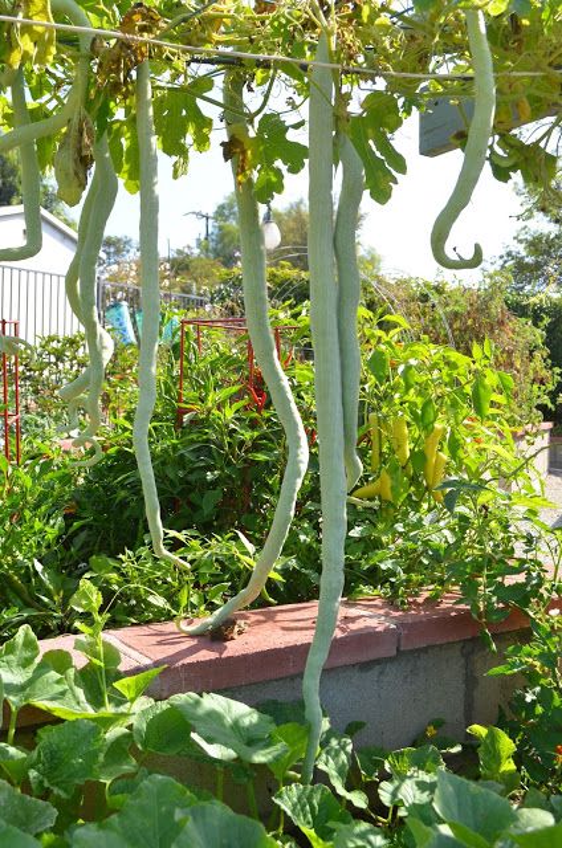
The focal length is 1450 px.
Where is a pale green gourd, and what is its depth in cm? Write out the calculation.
Pixel: (324, 399)
Endpoints: (308, 781), (324, 33)
Apparent span = √((324 - 308)² + (781 - 33)²) = 748 px
Real span ≈ 139.9 cm
Depth = focal length × real span / apparent span = 1450 × 139.9 / 748 = 271.2 cm
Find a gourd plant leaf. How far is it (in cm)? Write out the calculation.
Pixel: (231, 725)
Endpoints: (174, 696), (284, 751)
Apparent span = √((284 - 174)² + (751 - 696)²) = 123 px
Real span ≈ 23.8 cm
Depth = focal length × real span / apparent span = 1450 × 23.8 / 123 = 280.6 cm
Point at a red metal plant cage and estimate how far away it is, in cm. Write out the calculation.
Pixel: (252, 366)
Endpoints: (179, 358), (292, 355)
Apparent span = √((292 - 179)² + (358 - 355)²) = 113 px
Real span ≈ 36.2 cm
Depth = focal length × real span / apparent span = 1450 × 36.2 / 113 = 464.5 cm
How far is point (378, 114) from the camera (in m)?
3.040
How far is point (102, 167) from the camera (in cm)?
281.3
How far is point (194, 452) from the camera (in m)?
4.312
